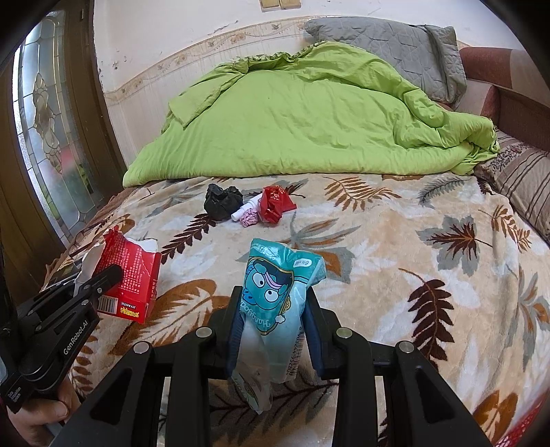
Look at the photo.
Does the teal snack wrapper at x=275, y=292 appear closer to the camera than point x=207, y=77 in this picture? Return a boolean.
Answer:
True
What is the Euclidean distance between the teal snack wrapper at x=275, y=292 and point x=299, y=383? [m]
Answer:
Approx. 0.099 metres.
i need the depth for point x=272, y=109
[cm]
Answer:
Approx. 52.6 centimetres.
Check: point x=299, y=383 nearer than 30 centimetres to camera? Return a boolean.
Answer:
True
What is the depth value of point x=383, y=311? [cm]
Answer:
Approx. 17.8 centimetres.
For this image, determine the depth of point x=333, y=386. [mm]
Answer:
Approx. 133 millimetres.
